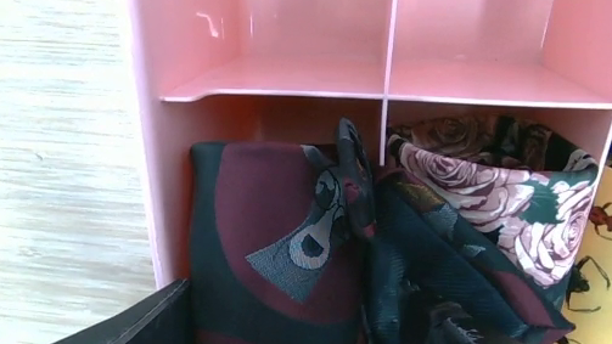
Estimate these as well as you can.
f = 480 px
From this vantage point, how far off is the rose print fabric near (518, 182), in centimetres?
Seen from the camera, the rose print fabric near (518, 182) lies at a depth of 11.4 cm.
